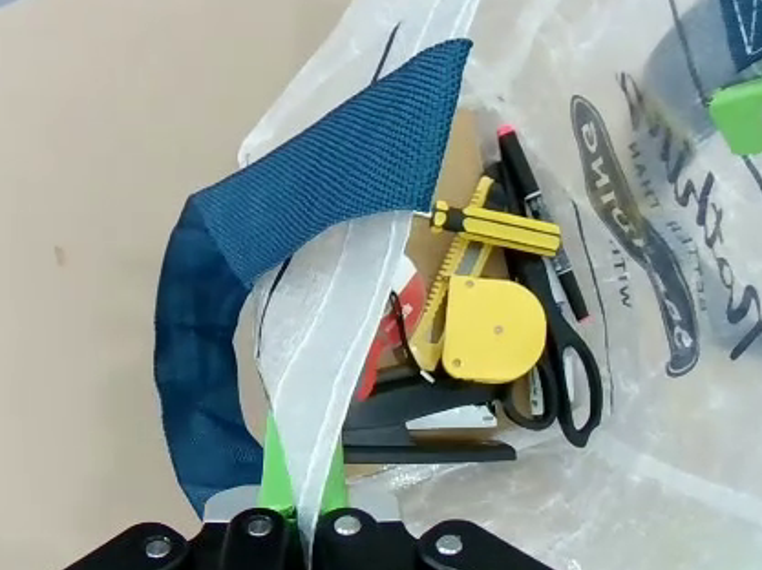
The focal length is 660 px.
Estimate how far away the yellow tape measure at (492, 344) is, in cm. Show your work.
Actual size: about 5.5 cm
Edge pixels: (488, 382), (499, 280)
Size in pixels = sqrt((499 - 488)^2 + (382 - 280)^2) = 103 px
Distance from the camera = focal length * actual size / size in pixels = 660 * 5.5 / 103 = 35.2 cm
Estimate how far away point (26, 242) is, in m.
0.41
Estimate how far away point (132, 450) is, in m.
0.41
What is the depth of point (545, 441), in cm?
39.0
